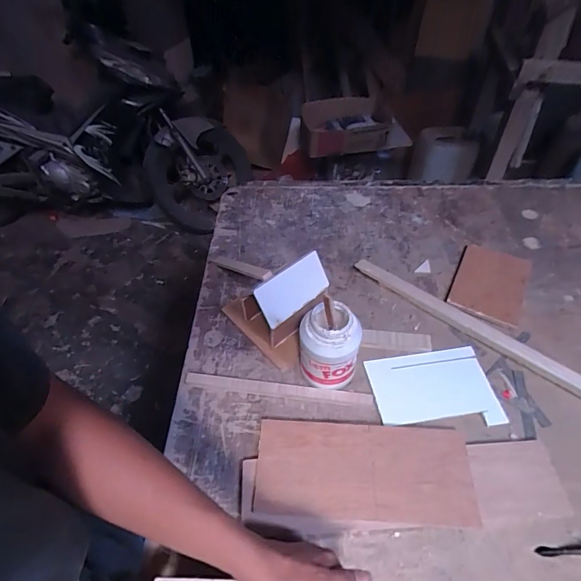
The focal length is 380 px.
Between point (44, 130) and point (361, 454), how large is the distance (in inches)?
92.81

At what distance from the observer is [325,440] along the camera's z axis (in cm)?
59.7

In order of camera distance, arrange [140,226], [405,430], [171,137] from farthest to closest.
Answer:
[140,226], [171,137], [405,430]

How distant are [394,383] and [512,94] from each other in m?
1.293

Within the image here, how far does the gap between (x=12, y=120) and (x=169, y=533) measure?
251.6cm

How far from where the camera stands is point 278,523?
537 mm

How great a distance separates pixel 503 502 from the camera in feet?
1.789

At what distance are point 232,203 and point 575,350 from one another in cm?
83.7

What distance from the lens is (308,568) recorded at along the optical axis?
384 millimetres

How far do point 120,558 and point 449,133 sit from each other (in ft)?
7.741

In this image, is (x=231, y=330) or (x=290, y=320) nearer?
(x=290, y=320)

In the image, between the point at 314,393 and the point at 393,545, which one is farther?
the point at 314,393

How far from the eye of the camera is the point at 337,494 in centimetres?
54.6

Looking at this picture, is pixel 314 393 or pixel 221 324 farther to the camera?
pixel 221 324

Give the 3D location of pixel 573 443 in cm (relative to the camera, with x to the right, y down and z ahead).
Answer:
(44.1, 23.8, 59.8)

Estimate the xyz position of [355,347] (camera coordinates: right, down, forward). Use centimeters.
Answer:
(10.0, 8.8, 59.1)

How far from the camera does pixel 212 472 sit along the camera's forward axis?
0.600 m

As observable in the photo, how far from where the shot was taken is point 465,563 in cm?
51.2

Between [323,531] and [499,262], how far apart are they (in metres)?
0.631

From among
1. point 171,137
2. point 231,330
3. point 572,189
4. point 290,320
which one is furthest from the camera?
point 171,137

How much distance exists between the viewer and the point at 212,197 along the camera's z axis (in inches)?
88.47

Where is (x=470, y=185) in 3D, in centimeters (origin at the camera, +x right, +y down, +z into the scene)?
(49.5, -28.9, 105.5)

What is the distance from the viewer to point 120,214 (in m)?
2.509
